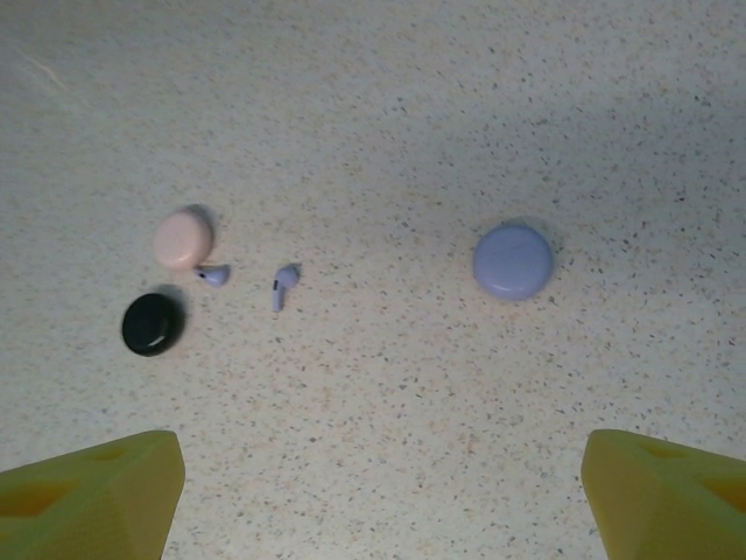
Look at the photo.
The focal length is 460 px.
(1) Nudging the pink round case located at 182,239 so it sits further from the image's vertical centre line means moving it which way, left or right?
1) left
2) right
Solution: 1) left
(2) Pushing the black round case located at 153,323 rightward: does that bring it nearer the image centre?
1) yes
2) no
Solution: 1) yes
